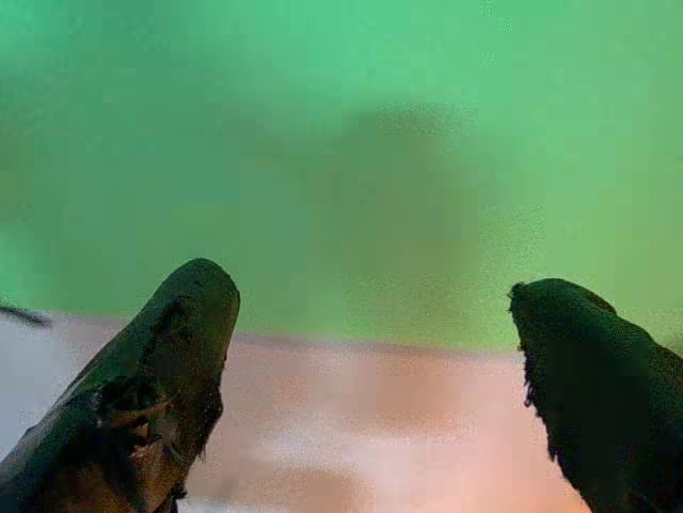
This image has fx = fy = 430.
Give the depth of the surface at (x=652, y=385) relative to the camera. (in centimetres) Tell me briefly.
Answer: About 6.3 cm from the camera.
What distance separates the surface at (x=327, y=22) from the surface at (x=529, y=304)? (in centimetres) Tell me briefly.
Answer: Looks like 13.9 cm.
Compare the depth of the surface at (x=529, y=304) and the surface at (x=409, y=278); which is closer to the camera? Tell me briefly.
Answer: the surface at (x=529, y=304)
Depth of the surface at (x=106, y=392) from the viewer? (in centimetres) Tell me briefly.
Answer: Close to 6.0 cm.
Give the depth of the surface at (x=327, y=22) relative to the camera. (in centimetres) Answer in a sentence.
Answer: It's 17.4 cm away.
So how far away from us is the surface at (x=616, y=327) in this picture? (in centimetres) Tell me briefly.
Answer: Somewhere near 7.4 cm.
need distance the surface at (x=106, y=392) to the surface at (x=616, y=327)
(in centimetres) Tell me briefly.
Answer: roughly 8.2 cm
